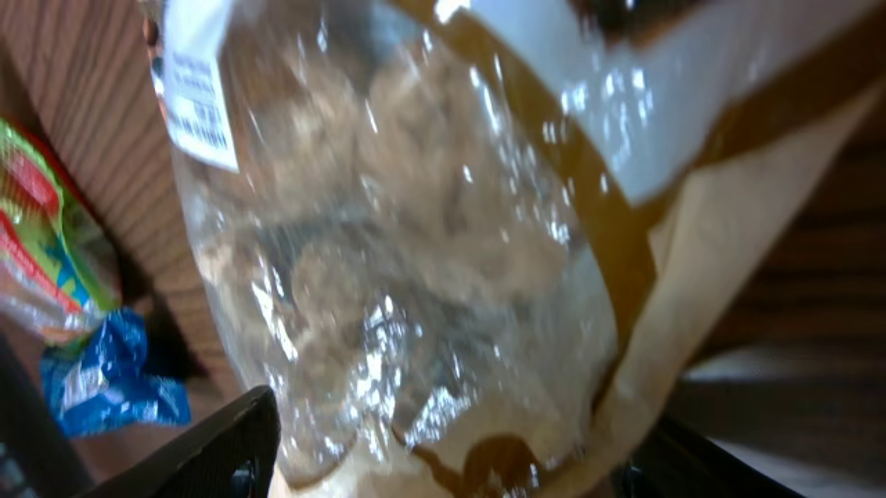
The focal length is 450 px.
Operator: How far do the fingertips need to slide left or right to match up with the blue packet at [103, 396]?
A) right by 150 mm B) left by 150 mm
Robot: B
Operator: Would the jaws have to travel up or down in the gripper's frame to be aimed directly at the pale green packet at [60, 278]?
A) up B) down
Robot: B
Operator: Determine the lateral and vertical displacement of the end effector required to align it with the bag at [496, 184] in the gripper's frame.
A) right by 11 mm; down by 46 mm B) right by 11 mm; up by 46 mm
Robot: B
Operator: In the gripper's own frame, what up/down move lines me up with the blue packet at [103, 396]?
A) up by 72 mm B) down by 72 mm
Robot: B
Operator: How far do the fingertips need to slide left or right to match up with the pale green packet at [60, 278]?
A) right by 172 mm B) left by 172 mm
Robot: B
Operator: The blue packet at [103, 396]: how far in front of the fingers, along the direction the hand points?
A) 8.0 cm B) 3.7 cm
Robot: A
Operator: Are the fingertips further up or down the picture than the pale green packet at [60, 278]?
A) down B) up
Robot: A
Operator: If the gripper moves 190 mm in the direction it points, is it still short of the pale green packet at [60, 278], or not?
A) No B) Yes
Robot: A
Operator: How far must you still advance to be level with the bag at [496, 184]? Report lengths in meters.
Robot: 0.011 m
